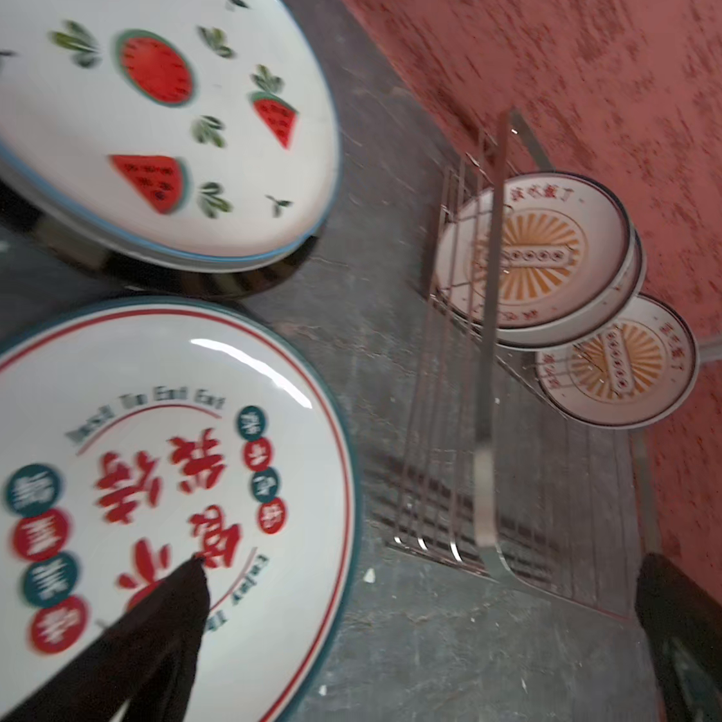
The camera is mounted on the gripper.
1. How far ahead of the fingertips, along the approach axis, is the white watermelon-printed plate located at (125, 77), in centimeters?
Along the gripper's pointing direction, the white watermelon-printed plate located at (125, 77) lies ahead of the fingertips by 19.2 cm.
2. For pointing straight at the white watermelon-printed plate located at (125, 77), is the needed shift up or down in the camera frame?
In the wrist camera image, pointing straight at the white watermelon-printed plate located at (125, 77) requires the gripper to move up.
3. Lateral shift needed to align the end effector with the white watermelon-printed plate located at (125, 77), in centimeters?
The lateral move that lines the hand up with the white watermelon-printed plate located at (125, 77) is 15.3 cm to the left.
